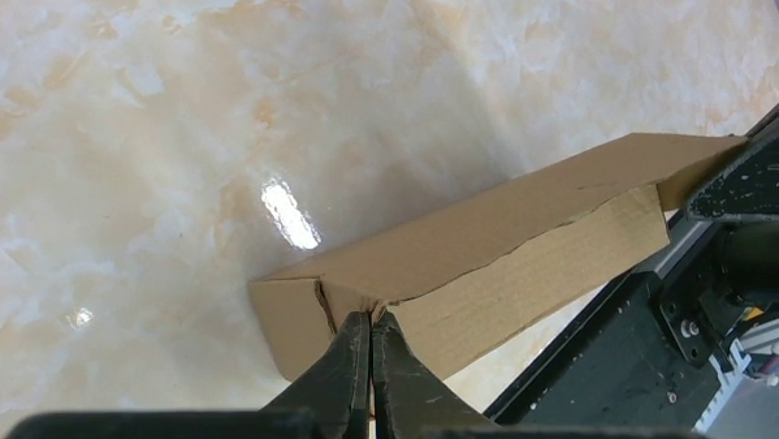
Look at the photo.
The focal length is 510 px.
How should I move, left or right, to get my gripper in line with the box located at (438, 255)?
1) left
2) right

2

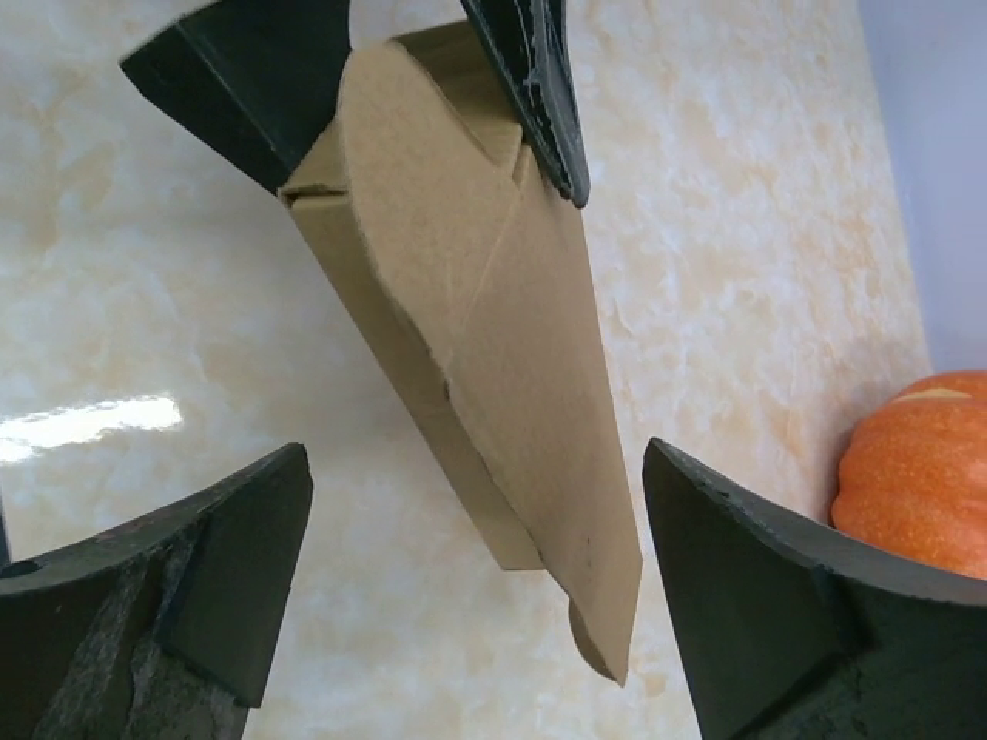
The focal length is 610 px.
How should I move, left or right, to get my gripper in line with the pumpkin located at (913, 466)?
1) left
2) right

2

